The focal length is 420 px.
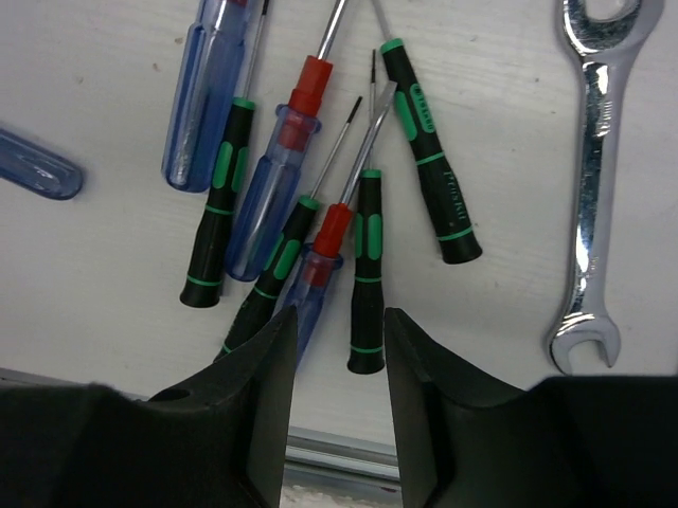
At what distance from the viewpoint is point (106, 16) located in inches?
6.98

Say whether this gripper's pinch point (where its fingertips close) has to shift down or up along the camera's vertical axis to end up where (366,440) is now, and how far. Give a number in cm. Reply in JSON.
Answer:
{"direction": "down", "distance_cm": 7.9}

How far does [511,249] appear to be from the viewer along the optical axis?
0.195 meters

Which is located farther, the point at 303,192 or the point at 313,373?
the point at 313,373

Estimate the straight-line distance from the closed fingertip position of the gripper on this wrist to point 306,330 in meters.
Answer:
0.057

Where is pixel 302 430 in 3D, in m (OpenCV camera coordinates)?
(-0.023, 0.097, 0.231)

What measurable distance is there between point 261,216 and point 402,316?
0.083 m

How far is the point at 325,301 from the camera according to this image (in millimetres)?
208

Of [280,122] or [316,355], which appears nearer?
[280,122]

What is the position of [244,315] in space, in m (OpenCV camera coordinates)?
(-0.048, 0.029, 0.201)

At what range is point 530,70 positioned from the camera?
0.174 metres

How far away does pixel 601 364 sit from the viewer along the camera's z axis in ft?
0.685

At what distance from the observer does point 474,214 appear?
0.192 metres

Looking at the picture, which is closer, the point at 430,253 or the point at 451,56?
the point at 451,56

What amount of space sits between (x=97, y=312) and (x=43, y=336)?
0.120 ft

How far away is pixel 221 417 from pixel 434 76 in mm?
163

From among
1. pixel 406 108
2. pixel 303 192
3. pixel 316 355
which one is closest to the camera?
pixel 406 108

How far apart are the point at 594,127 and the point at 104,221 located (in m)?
0.230

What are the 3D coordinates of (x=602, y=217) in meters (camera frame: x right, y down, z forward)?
(0.117, -0.018, 0.187)

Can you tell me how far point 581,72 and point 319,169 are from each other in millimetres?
118

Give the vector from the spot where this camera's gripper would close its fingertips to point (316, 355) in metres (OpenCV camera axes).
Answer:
(-0.013, 0.028, 0.068)

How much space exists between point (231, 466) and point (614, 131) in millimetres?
195

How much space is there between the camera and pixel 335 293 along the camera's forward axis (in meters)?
0.207

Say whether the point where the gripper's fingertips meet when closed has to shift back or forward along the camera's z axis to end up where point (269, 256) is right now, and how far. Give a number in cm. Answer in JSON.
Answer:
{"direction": "forward", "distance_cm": 4.6}

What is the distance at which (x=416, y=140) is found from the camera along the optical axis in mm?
174

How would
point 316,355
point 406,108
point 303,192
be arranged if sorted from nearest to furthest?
point 406,108 → point 303,192 → point 316,355

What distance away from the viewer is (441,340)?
0.211m
